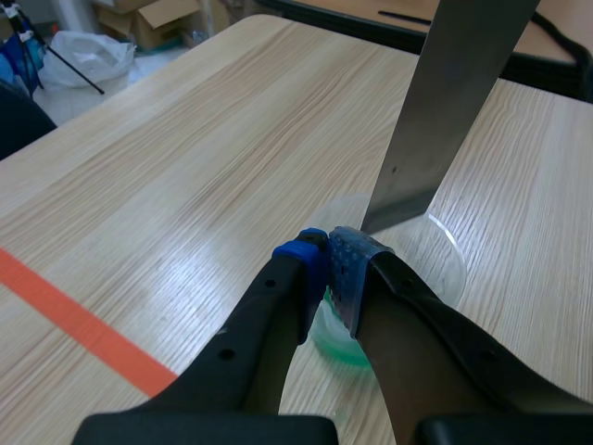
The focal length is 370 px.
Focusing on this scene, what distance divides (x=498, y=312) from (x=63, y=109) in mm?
2013

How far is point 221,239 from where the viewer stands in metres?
0.309

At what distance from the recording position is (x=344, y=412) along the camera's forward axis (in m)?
0.228

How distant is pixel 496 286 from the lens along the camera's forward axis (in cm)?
28.3

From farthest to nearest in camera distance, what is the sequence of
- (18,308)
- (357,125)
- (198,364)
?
1. (357,125)
2. (18,308)
3. (198,364)

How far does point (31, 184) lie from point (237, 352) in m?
0.379

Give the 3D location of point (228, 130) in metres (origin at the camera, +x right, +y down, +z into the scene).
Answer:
(-0.078, -0.110, 0.401)

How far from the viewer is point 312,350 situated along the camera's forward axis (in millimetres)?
251

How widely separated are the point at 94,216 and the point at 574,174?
46.5cm

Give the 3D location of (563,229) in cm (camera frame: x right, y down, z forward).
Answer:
(23.5, 0.0, 32.0)

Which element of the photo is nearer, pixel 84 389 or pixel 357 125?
pixel 84 389

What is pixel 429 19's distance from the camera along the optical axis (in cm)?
57.5

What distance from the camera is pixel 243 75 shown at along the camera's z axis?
0.471m

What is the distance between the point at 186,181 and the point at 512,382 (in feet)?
1.093

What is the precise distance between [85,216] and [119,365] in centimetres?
14.9

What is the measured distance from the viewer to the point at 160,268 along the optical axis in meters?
0.292

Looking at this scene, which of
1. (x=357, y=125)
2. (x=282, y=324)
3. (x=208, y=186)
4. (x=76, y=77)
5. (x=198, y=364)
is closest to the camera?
(x=198, y=364)

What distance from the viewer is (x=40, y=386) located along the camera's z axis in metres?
0.236

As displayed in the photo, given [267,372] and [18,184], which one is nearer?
[267,372]

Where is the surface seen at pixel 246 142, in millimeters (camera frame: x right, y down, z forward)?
(-56, -93, 388)

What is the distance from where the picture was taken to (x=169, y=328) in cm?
26.1

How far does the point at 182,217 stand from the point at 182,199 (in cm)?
2.1

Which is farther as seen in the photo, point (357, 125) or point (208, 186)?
point (357, 125)
